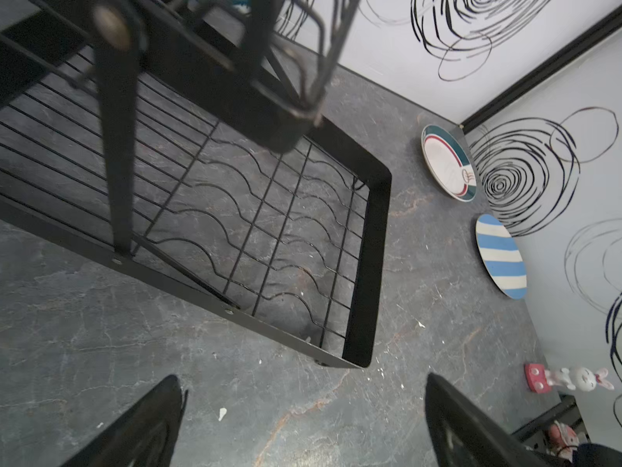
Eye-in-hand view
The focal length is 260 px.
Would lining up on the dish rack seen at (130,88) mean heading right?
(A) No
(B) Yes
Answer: (A) No
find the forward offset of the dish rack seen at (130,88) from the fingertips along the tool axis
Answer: 2.6 centimeters
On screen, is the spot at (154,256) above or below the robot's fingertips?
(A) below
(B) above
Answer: (B) above
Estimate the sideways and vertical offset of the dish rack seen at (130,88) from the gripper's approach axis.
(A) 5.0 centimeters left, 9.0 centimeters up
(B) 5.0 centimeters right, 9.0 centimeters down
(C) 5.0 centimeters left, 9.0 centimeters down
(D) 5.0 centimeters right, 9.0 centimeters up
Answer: (A) 5.0 centimeters left, 9.0 centimeters up
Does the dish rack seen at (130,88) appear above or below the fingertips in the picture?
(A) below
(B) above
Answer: (B) above
